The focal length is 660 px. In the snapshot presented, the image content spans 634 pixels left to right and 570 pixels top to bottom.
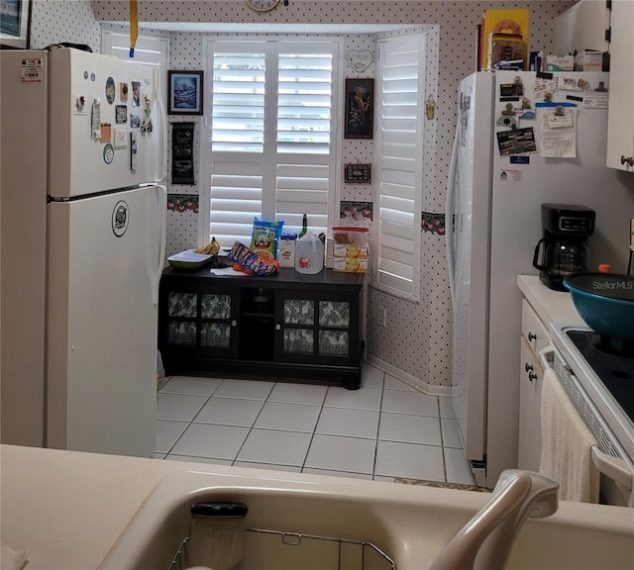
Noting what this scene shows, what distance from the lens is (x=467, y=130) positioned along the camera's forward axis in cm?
300

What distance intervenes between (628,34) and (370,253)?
2.28 m

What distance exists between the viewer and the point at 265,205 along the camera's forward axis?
179 inches

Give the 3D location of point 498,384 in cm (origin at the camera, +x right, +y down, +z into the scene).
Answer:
(80, 44, 293)

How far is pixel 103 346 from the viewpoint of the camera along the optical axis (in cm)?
257

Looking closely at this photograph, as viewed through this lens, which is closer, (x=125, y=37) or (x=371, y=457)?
(x=371, y=457)

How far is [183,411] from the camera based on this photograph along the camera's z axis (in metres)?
3.73

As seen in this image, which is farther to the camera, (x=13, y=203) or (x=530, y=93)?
(x=530, y=93)

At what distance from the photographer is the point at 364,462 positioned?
10.4 feet

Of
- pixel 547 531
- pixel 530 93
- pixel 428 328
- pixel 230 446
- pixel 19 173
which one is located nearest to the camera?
pixel 547 531

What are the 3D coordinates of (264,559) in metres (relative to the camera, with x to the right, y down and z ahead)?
(-0.08, 0.42, 1.01)

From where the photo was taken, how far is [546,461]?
1.91 meters

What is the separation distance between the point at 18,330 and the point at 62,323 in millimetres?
166

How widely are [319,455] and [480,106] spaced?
5.84 ft

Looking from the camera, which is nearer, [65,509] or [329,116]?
[65,509]

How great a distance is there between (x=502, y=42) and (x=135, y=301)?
1960 millimetres

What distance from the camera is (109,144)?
2.51 meters

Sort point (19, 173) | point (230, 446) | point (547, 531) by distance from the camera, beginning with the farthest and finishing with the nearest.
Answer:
1. point (230, 446)
2. point (19, 173)
3. point (547, 531)

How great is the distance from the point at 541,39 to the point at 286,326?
2233mm

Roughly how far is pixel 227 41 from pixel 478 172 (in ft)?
7.75

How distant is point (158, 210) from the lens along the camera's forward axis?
3057 mm

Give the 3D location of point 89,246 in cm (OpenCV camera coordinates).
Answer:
(-83, -14, 240)

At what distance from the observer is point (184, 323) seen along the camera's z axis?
429cm
